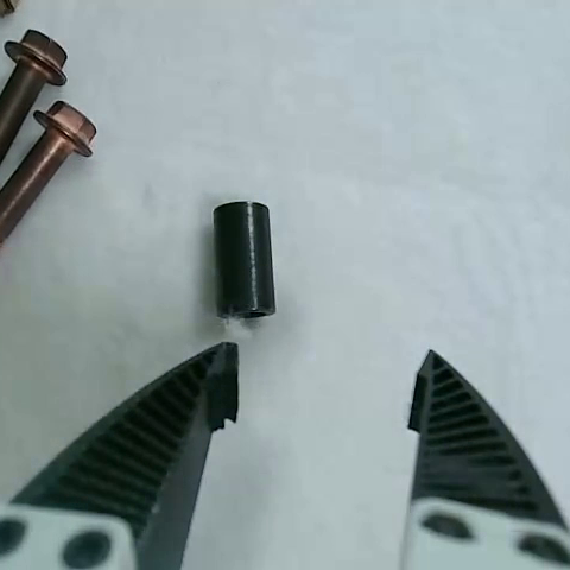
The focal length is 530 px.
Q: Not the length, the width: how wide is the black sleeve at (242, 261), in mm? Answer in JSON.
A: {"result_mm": 17}
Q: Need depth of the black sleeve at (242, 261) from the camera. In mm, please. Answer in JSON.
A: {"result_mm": 159}
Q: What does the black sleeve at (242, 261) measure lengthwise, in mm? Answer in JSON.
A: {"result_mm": 35}
